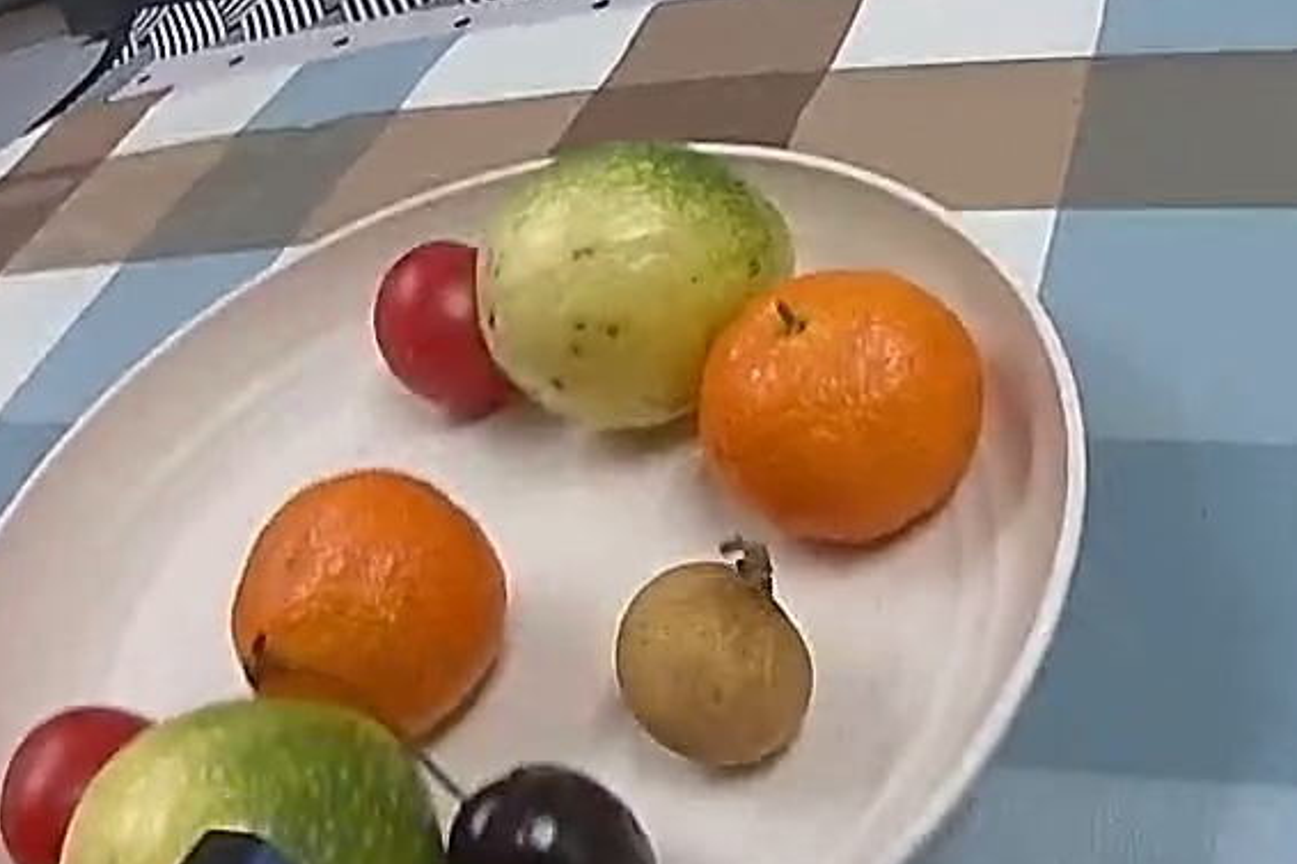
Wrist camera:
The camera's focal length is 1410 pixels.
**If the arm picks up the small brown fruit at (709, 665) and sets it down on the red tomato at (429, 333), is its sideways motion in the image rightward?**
no

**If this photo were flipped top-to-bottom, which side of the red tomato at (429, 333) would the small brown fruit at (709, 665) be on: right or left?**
right

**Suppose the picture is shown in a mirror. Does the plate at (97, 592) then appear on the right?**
yes

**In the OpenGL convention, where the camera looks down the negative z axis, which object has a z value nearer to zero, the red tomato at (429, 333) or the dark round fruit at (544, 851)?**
the dark round fruit

